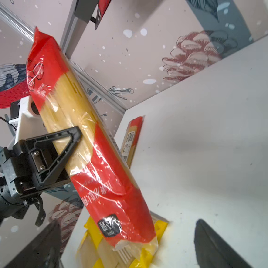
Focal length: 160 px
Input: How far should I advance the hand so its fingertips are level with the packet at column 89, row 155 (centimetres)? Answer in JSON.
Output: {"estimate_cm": 10.4}
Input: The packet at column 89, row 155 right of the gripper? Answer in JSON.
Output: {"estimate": false}
